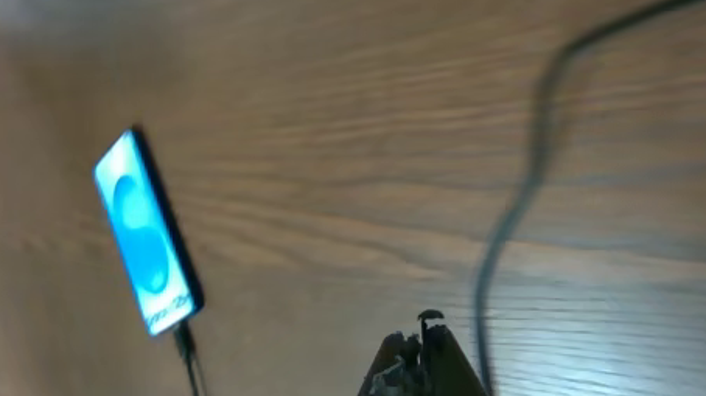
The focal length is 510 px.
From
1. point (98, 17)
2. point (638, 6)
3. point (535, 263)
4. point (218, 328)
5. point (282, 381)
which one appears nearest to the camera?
point (638, 6)

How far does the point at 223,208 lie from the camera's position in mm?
369

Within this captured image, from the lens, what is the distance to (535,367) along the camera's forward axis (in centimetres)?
23.9

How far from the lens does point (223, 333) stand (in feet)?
1.252

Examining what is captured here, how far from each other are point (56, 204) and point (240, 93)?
283 millimetres

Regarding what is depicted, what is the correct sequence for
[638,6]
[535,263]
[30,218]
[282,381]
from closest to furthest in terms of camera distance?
[638,6] → [535,263] → [282,381] → [30,218]

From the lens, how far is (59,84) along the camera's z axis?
1.618ft

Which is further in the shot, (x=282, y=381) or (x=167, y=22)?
(x=167, y=22)

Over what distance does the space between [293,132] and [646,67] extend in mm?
202

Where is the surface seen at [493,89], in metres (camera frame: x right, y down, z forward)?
(0.069, -0.053, 0.239)

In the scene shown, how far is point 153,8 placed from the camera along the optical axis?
1.302 ft

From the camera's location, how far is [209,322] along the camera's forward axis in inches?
15.38

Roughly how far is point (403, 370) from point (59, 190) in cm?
52.2

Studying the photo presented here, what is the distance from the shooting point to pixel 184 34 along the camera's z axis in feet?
1.237

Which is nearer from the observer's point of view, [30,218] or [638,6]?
[638,6]

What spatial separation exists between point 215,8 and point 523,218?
25.4 cm

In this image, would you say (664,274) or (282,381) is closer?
(664,274)

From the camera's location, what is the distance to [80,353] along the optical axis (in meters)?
0.519

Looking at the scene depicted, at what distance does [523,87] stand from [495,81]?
1.4cm

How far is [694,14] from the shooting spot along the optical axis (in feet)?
0.609

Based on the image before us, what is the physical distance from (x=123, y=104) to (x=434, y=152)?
0.292 metres

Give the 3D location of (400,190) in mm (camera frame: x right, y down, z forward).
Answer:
(27, -4, 277)

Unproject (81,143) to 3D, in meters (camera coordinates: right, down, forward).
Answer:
(-0.244, -0.050, 0.480)
